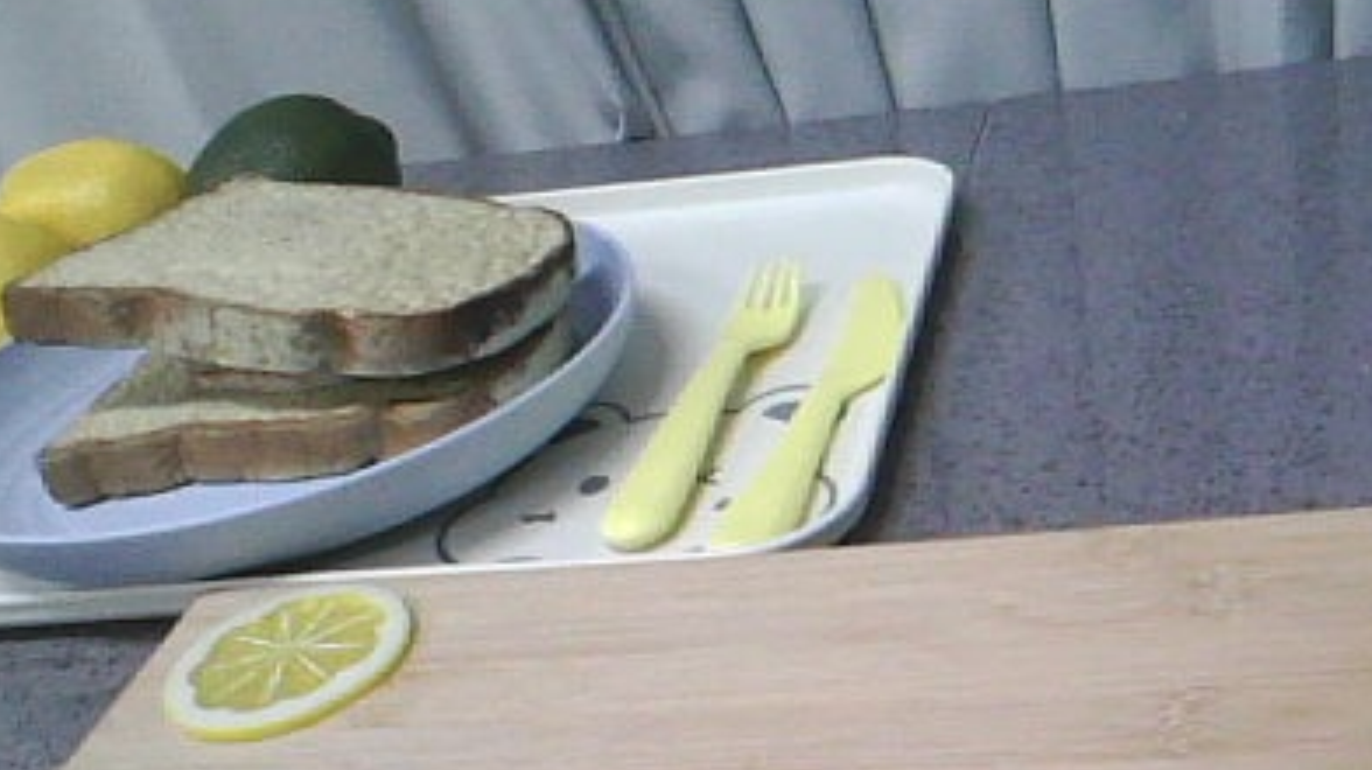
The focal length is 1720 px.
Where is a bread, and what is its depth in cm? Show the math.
Position in the image: (271, 274)
Endpoints: (52, 264), (569, 293)
Size in pixels = √((569 − 52)² + (293 − 264)²) = 518 px
Real size ≈ 15.0 cm
Distance from the camera = focal length × real size / size in pixels = 1720 × 15.0 / 518 = 49.8 cm
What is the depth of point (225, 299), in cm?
48.5
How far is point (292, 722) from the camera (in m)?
0.397
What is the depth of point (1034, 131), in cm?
69.3
